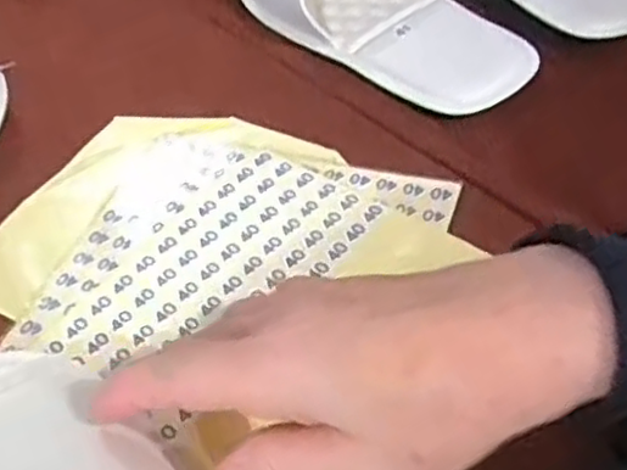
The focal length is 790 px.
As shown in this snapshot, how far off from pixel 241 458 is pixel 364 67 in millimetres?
274

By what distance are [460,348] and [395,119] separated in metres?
0.238

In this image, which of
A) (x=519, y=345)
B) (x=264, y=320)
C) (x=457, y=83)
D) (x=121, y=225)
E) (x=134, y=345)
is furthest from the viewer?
(x=457, y=83)

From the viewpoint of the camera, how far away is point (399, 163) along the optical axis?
41.6 cm

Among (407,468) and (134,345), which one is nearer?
(407,468)

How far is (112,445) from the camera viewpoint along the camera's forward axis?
274 millimetres

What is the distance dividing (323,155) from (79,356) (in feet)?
0.515

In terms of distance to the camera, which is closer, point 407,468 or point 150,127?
point 407,468

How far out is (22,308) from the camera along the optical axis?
14.54 inches

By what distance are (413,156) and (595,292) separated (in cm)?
20.9

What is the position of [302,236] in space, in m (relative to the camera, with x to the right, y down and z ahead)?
(-0.005, 0.001, 0.375)

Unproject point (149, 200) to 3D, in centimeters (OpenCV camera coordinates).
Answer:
(-8.3, -1.8, 40.5)

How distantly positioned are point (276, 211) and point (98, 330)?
10.0 cm

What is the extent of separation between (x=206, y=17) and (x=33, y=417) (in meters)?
0.319

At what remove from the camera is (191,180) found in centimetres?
41.0

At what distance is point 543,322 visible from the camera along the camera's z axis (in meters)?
0.217

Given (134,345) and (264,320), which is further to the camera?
(134,345)

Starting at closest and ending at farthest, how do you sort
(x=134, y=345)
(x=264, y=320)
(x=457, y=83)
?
(x=264, y=320)
(x=134, y=345)
(x=457, y=83)

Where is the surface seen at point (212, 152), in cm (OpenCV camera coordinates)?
(-5.4, -4.4, 42.5)

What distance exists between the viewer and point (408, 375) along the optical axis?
0.721ft

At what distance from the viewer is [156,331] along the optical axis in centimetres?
34.7

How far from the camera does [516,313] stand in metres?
0.218

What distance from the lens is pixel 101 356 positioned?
34.3 cm
